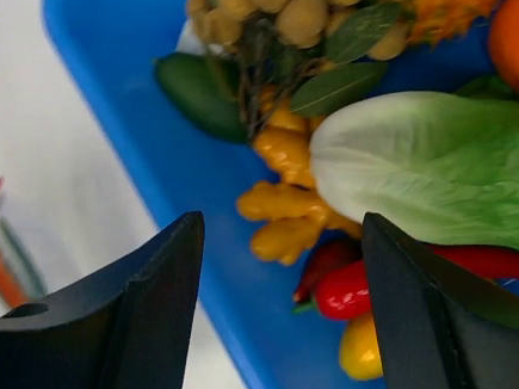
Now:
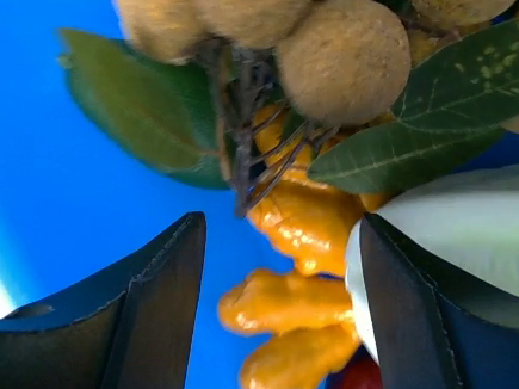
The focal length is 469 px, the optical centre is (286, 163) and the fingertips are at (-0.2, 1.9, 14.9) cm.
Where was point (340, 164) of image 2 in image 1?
[305, 99]
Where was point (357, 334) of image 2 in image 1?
[321, 220]
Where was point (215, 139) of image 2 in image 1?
[238, 97]
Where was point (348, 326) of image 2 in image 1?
[316, 214]
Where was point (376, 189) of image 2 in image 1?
[321, 111]
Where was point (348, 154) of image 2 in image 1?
[309, 92]
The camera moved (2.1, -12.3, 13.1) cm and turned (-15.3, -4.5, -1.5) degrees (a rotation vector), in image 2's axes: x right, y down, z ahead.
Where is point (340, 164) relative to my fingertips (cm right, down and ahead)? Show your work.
Match in image 1: (305, 99)
Lens distortion: small
Without the rotation = (305, 99) rotated by (15.3, 4.5, 1.5) degrees = (349, -37)
Parallax in y = -37 - 164 = -201 px
Pixels from centre = -37 - 163 = -200 px
Depth = (focal length × move down - pixels from centre × move ahead) / parallax = (469 × (-12.3) - (-200) × 13.1) / (-201) = (-5768.7 - (-2620)) / (-201) = -3148.7 / (-201) = 15.7 cm
Right of the camera = (x - centre x) × depth / focal length = (340 - 286) × 15.7 / 469 = 1.8 cm
Down from the camera = (y - centre y) × depth / focal length = (164 - 163) × 15.7 / 469 = 0.0 cm
From the fingertips = (right, down, depth) - fingertips = (1.8, 0.0, 15.7) - (-0.2, 1.9, 14.9) = (2.0, -1.9, 0.8) cm
Between the fingers? no
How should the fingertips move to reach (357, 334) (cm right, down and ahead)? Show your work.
Match in image 1: (321, 220)
Lens distortion: small
Without the rotation = (321, 220) rotated by (15.3, 4.5, 1.5) degrees = (359, 95)
Parallax in y = 95 - 334 = -239 px
Pixels from centre = 95 - 163 = -68 px
Depth = (focal length × move down - pixels from centre × move ahead) / parallax = (469 × (-12.3) - (-68) × 13.1) / (-239) = (-5768.7 - (-890.8)) / (-239) = -4877.9 / (-239) = 20.4 cm
Right of the camera = (x - centre x) × depth / focal length = (357 - 286) × 20.4 / 469 = 3.1 cm
Down from the camera = (y - centre y) × depth / focal length = (334 - 163) × 20.4 / 469 = 7.4 cm
From the fingertips = (right, down, depth) - fingertips = (3.1, 7.4, 20.4) - (-0.2, 1.9, 14.9) = (3.3, 5.5, 5.5) cm
Between the fingers? no
